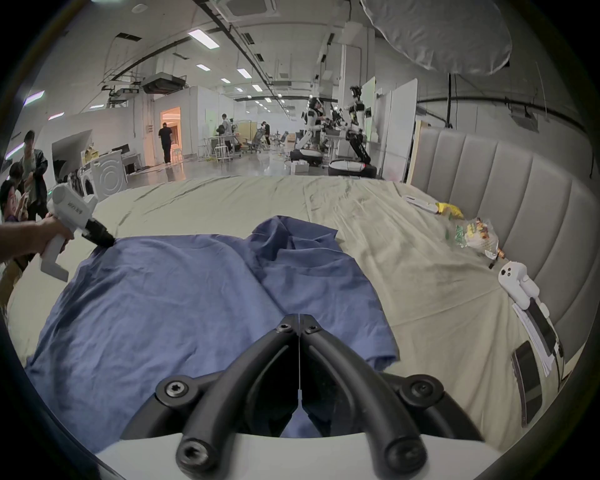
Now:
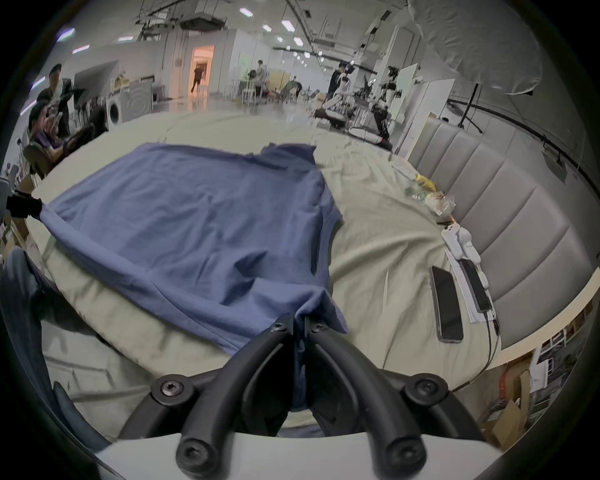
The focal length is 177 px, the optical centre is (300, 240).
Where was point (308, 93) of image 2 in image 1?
[278, 138]
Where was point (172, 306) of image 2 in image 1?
out of view
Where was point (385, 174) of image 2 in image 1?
[411, 220]
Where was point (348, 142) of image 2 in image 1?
[346, 185]
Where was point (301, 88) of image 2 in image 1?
[269, 133]
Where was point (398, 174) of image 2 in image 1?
[422, 213]
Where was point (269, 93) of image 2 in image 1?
[242, 146]
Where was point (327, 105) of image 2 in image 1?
[300, 145]
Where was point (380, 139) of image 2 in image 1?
[363, 165]
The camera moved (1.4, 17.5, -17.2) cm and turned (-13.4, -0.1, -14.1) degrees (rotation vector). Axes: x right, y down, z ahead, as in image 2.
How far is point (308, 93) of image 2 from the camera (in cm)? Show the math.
Same point in image 1: (278, 138)
Lens distortion: too large to triangulate
Depth ≈ 481.6 cm
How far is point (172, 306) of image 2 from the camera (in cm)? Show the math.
Same point in image 1: out of view, so can't triangulate
Depth ≈ 15.3 cm
